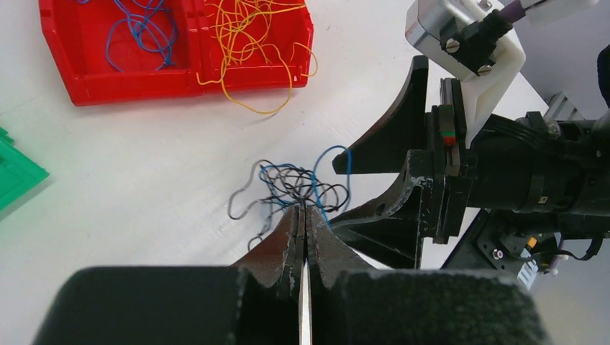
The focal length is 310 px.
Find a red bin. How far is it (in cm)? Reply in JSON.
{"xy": [180, 75], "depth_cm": 31.3}
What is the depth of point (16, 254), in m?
0.27
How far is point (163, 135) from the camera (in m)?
0.34
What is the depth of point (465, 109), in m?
0.17
